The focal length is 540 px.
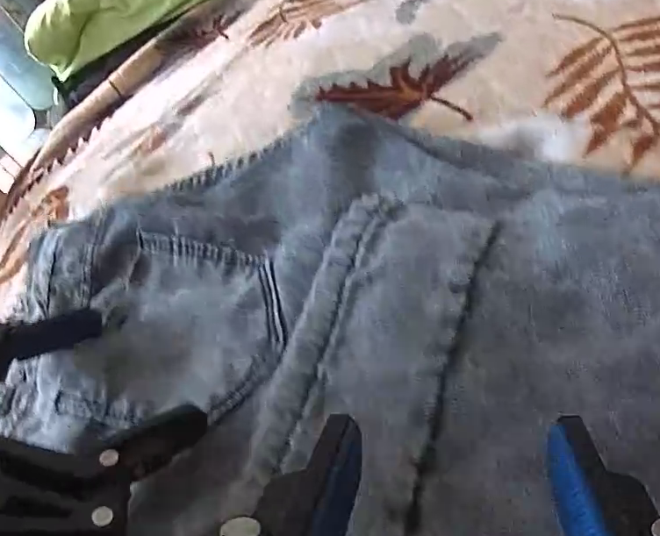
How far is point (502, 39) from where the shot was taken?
0.309 meters

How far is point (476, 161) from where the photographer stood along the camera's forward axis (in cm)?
23.2

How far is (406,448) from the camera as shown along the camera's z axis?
16.3 cm

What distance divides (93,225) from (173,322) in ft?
0.374

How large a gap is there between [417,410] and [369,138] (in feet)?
0.481

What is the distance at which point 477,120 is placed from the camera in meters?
0.273

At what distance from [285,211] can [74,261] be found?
0.162 meters

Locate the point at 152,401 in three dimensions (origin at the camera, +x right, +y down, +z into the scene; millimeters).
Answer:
(-87, 61, 242)

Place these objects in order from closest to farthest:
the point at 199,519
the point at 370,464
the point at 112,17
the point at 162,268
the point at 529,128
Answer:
the point at 370,464, the point at 199,519, the point at 529,128, the point at 162,268, the point at 112,17

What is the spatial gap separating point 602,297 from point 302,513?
128 millimetres

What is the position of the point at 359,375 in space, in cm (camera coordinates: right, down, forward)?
(1.0, 3.7, 18.6)

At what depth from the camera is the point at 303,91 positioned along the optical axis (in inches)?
15.33

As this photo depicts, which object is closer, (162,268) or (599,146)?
(599,146)

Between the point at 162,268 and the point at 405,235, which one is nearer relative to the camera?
the point at 405,235

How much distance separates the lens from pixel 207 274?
0.934 ft

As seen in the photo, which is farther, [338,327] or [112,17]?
[112,17]

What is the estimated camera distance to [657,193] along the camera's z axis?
0.571ft

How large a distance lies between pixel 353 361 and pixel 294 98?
10.08 inches

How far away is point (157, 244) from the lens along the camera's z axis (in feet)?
1.004

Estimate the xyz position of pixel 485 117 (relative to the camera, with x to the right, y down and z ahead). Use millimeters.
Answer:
(81, -82, 272)

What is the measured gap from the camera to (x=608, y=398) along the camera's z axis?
5.51 inches

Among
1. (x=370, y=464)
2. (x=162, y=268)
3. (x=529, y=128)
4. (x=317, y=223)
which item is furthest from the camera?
(x=162, y=268)
